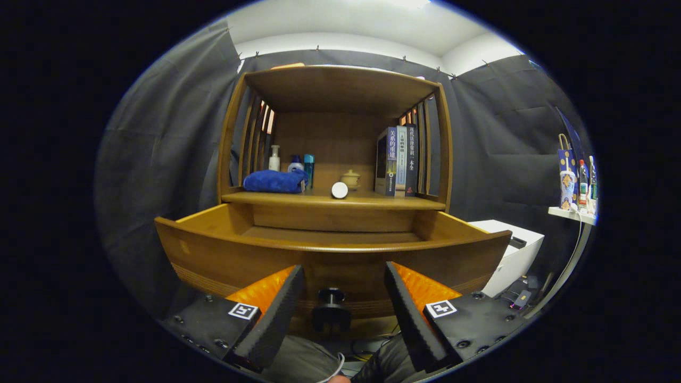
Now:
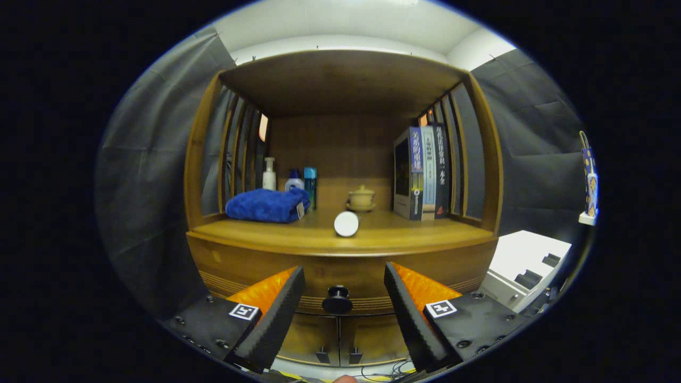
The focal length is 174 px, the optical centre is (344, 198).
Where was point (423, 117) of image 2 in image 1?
[403, 117]
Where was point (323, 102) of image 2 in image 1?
[324, 102]
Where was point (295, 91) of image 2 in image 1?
[305, 92]
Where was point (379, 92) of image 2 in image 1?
[371, 98]
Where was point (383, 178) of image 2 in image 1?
[367, 166]
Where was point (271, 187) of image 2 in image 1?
[276, 169]
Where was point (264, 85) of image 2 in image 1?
[281, 86]
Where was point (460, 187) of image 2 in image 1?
[426, 173]
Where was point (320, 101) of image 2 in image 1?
[321, 101]
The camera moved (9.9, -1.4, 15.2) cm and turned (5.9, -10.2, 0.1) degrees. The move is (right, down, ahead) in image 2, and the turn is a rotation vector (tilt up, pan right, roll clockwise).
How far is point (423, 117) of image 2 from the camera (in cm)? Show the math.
Match in image 1: (403, 117)
Lens distortion: too large to triangulate
Depth: about 54.0 cm
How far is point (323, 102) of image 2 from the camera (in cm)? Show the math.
Match in image 1: (324, 102)
Lens distortion: too large to triangulate
Depth: about 50.0 cm
